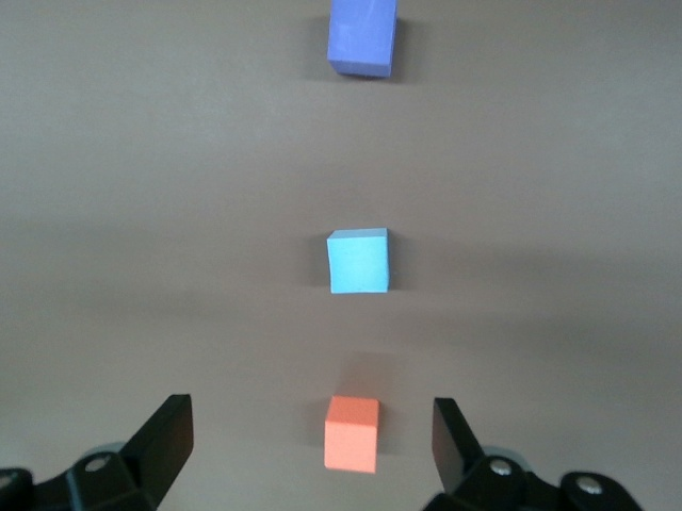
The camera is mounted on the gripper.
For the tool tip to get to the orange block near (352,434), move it 24mm right, 187mm down and 302mm forward.
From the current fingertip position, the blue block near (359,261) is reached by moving 30mm right, 24mm up and 269mm forward.
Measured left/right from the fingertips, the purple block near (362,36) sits 31mm right.
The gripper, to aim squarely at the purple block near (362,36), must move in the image up.
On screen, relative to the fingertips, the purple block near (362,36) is higher.
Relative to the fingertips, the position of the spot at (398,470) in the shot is lower.
